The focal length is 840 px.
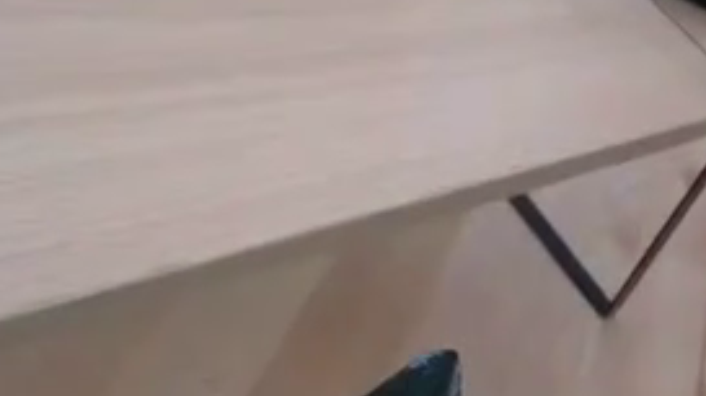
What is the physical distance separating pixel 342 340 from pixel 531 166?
0.151 metres

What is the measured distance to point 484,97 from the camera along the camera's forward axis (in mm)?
271

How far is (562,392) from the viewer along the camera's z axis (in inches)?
14.74

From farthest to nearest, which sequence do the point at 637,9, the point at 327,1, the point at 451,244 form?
the point at 451,244
the point at 637,9
the point at 327,1

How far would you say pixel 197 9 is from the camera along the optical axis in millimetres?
270

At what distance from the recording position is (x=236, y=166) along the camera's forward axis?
0.755 ft

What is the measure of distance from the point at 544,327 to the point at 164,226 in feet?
0.778

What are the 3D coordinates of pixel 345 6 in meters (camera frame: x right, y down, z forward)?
(-0.001, -0.063, 0.287)

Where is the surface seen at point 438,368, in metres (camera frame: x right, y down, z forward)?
(0.010, 0.020, 0.098)

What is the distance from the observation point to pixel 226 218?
21.8 cm

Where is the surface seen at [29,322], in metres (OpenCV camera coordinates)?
(-0.066, 0.026, 0.194)

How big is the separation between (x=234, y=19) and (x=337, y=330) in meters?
0.157

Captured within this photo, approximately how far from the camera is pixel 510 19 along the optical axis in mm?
305

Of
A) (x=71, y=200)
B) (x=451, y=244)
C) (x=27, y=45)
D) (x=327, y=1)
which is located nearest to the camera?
(x=71, y=200)

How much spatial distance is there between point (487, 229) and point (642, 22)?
0.148m

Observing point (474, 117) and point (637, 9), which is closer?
point (474, 117)

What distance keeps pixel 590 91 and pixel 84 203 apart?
16.6 cm

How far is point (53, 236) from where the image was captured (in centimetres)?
20.5

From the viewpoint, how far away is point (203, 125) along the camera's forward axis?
238 mm

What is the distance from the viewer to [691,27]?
62.7cm

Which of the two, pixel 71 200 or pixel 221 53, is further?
pixel 221 53

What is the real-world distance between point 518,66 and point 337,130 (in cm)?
7.7

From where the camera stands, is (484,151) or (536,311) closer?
(484,151)
